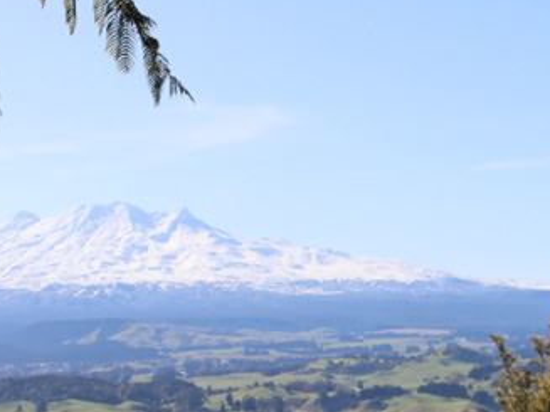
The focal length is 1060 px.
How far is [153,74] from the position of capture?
301cm

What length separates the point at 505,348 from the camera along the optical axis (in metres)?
16.3

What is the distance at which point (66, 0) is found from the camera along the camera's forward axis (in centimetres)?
296

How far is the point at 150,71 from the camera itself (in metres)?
3.01
